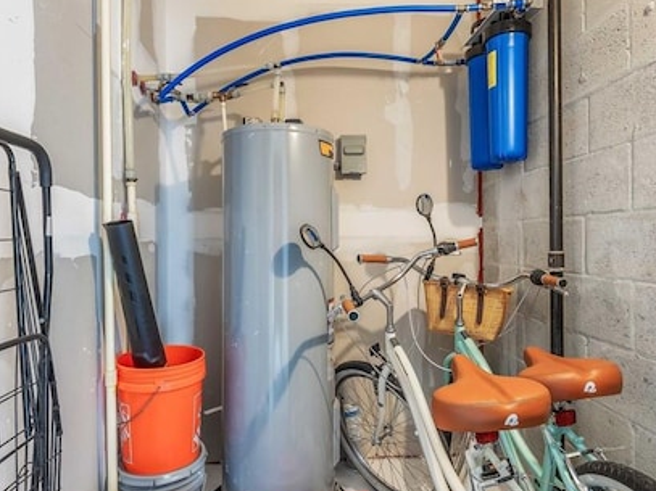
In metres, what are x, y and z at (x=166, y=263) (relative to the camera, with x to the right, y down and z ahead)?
(-0.74, 0.08, 1.94)

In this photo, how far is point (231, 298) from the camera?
1.50m

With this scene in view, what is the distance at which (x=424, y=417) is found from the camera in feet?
4.23

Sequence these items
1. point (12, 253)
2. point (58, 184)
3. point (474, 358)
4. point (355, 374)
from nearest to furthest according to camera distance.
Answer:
point (12, 253) < point (58, 184) < point (474, 358) < point (355, 374)

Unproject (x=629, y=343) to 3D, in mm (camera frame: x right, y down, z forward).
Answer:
(859, 280, 1231)

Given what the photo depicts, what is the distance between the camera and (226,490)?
1520 millimetres

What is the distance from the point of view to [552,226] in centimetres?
148

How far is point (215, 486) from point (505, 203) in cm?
173

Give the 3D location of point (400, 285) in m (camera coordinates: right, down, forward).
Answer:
(0.34, 0.19, 2.02)

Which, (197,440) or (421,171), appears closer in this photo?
(197,440)

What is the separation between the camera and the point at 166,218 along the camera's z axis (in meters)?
1.94

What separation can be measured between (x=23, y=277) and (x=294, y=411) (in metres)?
0.92

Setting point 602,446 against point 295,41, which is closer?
point 602,446

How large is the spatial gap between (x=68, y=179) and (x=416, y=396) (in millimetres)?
1212

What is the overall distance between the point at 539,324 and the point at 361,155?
1018 millimetres

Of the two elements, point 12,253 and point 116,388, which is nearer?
point 12,253

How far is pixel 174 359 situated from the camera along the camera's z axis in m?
1.53

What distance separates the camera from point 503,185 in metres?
1.87

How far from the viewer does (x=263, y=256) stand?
1.46 metres

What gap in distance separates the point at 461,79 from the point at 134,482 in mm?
2078

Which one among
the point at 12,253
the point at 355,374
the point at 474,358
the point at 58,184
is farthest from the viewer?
the point at 355,374

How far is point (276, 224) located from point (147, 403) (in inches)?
26.6

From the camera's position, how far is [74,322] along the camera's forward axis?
47.9 inches
